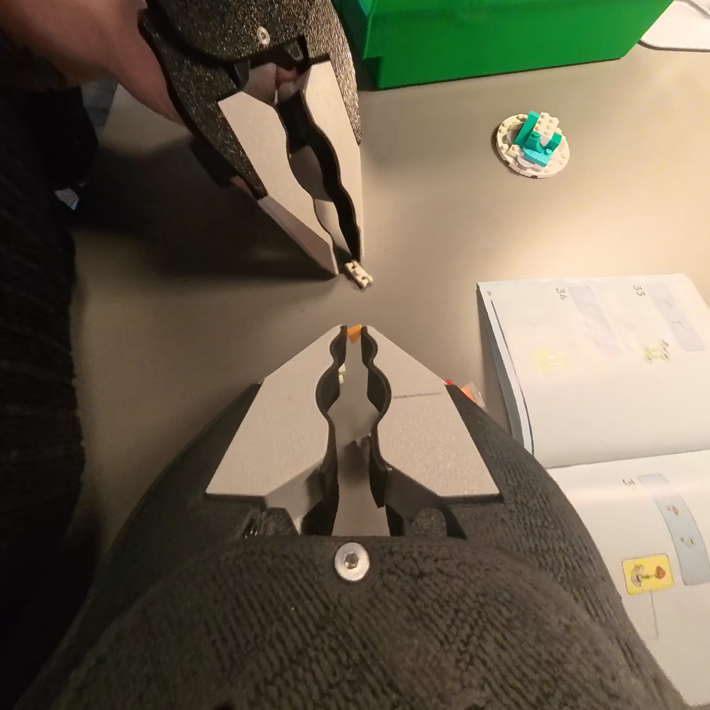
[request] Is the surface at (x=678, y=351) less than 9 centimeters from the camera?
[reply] no
